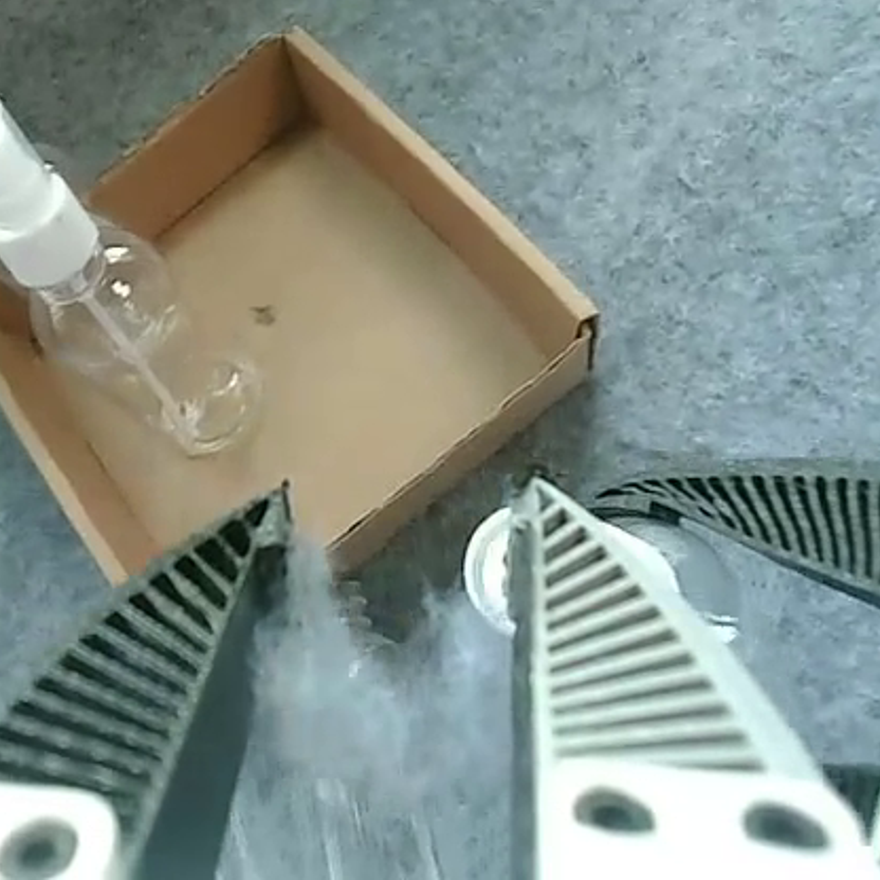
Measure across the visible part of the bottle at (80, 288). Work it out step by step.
Real span ≈ 3.8 cm
Edge pixels: (36, 333), (133, 235)
Span in the image = sqrt((133 - 36)^2 + (333 - 235)^2) = 138 px
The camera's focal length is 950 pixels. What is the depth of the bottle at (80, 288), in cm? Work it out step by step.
Distance = focal length * real span / span in the image = 950 * 3.8 / 138 = 26.2 cm
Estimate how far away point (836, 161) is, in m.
0.299
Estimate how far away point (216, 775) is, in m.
0.104
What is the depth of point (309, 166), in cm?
35.0
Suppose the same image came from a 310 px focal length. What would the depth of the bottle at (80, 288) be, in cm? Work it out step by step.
Distance = focal length * real span / span in the image = 310 * 3.8 / 138 = 8.5 cm
